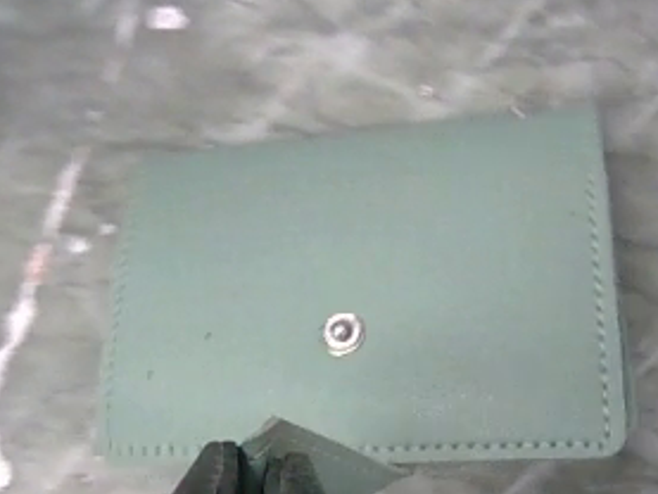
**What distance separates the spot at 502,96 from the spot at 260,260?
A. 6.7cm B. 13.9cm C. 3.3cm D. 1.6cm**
A

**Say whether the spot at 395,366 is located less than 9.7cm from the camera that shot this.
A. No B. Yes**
A

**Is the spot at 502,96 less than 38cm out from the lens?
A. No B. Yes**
B

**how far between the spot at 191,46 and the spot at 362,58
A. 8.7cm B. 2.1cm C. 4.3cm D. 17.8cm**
C

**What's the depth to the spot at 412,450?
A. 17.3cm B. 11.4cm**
A

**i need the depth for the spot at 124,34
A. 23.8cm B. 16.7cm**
A

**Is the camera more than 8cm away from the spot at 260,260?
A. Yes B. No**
A

